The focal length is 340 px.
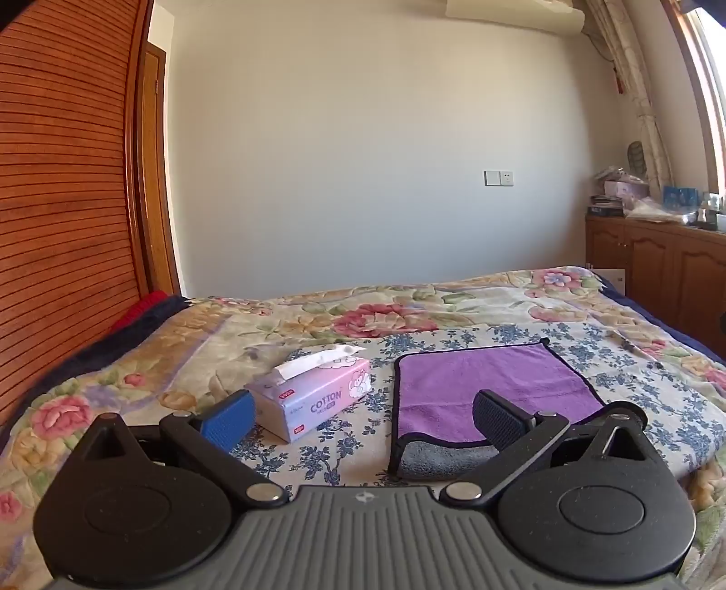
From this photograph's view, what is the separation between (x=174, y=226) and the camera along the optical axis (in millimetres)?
1802

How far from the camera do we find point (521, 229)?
1756mm

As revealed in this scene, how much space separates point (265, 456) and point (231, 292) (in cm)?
174.8

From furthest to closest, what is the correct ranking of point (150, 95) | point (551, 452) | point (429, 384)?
point (150, 95) → point (429, 384) → point (551, 452)

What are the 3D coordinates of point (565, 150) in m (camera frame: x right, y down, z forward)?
(1.190, -0.981, 1.589)

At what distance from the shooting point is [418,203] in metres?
1.749

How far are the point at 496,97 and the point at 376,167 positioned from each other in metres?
0.838

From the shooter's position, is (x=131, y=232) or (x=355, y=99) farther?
(x=355, y=99)

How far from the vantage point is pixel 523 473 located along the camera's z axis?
0.214ft

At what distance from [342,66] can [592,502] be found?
2.055m

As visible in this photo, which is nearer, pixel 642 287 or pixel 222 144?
pixel 642 287

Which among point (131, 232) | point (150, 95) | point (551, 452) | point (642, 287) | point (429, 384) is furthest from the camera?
point (150, 95)

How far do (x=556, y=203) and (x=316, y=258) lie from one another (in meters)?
1.448

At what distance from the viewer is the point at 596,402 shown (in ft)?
1.208

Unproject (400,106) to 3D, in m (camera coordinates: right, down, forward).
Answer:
(0.187, -1.133, 1.589)

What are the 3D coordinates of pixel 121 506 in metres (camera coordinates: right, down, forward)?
(-0.050, 0.039, 0.046)

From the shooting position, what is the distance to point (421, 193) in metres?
1.732

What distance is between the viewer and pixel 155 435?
0.260 ft

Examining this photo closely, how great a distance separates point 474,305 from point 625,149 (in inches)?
72.95

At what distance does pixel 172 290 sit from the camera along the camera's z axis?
5.884 ft

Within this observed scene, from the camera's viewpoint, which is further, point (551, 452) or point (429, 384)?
point (429, 384)

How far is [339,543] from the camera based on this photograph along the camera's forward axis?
48 millimetres

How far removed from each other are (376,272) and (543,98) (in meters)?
1.503
